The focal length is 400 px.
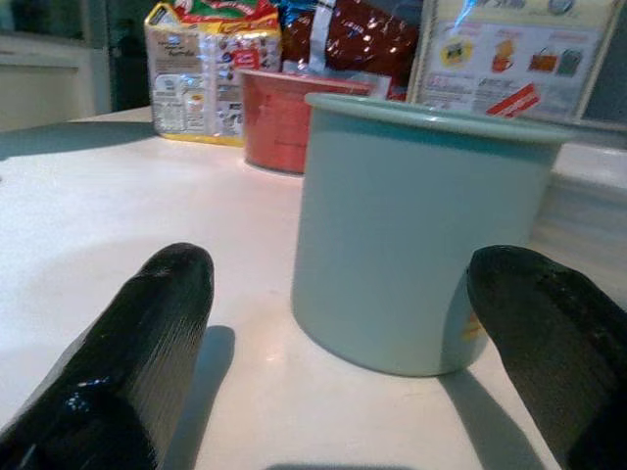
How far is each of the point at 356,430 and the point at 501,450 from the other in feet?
0.126

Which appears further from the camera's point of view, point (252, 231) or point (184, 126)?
point (184, 126)

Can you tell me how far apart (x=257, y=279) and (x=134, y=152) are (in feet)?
0.856

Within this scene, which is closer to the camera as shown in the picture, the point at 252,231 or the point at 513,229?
the point at 513,229

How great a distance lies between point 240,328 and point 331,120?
0.078m

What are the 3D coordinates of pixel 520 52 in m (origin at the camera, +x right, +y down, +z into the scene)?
(0.177, -0.152, 0.335)

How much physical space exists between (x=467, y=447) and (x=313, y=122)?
101mm

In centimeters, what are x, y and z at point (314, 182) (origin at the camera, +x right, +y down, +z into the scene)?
(0.1, -1.5, 12.5)

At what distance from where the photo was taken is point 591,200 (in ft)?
0.474

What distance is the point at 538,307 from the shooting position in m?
0.074

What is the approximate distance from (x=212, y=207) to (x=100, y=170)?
108 mm

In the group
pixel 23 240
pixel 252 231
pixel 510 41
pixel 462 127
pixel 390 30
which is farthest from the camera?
pixel 390 30

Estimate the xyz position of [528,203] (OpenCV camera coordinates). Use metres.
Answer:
(0.061, -0.008, 0.112)

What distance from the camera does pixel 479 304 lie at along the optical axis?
9.8cm

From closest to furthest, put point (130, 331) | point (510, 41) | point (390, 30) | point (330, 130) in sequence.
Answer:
point (130, 331), point (330, 130), point (510, 41), point (390, 30)

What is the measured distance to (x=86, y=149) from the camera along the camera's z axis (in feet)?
1.178

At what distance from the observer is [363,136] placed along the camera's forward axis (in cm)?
10.6

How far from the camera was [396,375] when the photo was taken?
12.6cm

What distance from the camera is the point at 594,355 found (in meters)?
0.062

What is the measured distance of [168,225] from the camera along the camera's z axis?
21.8cm

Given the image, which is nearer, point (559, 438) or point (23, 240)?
point (559, 438)

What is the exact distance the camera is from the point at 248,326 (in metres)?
0.142

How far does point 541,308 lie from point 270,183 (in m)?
0.271
